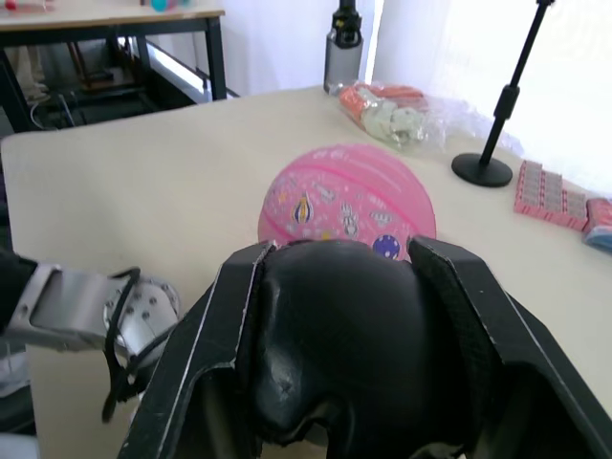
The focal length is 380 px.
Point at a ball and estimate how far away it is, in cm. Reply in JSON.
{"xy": [340, 191], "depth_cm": 30.7}
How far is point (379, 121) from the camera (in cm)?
69.1
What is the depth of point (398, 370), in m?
0.061
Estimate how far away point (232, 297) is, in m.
0.067
